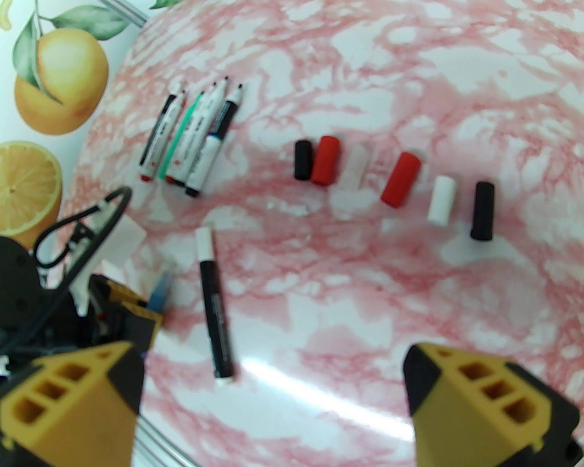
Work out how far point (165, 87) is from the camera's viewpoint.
0.408 meters
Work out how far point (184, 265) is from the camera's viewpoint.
0.294 meters
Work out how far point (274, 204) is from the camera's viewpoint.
0.256 meters
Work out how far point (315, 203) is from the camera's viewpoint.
0.236 meters
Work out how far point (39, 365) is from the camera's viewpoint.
0.060 meters
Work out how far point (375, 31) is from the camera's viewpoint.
0.243 meters
